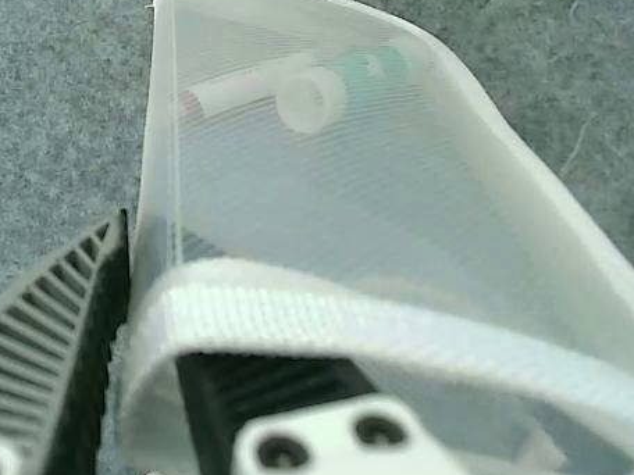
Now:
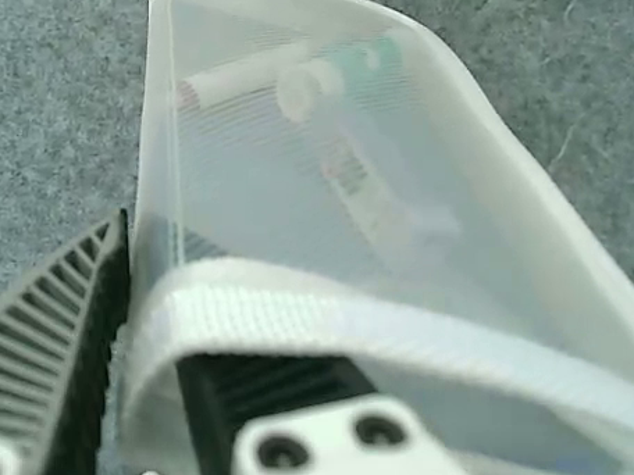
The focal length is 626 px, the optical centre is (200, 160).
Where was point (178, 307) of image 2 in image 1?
[174, 306]
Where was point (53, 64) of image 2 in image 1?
[55, 67]
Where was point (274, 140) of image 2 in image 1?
[276, 141]
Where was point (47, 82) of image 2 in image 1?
[49, 85]
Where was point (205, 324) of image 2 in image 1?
[200, 323]
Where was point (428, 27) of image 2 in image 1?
[431, 30]
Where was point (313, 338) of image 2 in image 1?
[310, 333]
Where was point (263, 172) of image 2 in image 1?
[265, 173]
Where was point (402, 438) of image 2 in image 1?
on the gripper
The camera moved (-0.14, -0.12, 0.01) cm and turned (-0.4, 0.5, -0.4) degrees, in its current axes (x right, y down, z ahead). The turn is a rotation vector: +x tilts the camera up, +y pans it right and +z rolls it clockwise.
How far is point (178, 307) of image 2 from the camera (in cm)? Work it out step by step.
Same point in image 1: (174, 306)
Lens distortion: small
Corrected for the turn = (174, 306) rotated by (0.4, -0.5, 0.4) degrees = (168, 301)
Shift in x = 168 − 178 = -10 px
Pixels from centre = 168 − 200 = -32 px
Depth = (focal length × move right − pixels from centre × move ahead) / shift = (626 × (-0.14) − (-32) × 0.01) / (-10) = (-87.64 − (-0.32)) / (-10) = -87.32 / (-10) = 8.7 cm
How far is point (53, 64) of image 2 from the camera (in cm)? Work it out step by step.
Same point in image 1: (55, 67)
Lens distortion: small
Corrected for the turn = (55, 67) rotated by (0.4, -0.5, 0.4) degrees = (50, 61)
Shift in x = 50 − 53 = -3 px, too small to triangulate
Estimated depth ≈ 27.1 cm
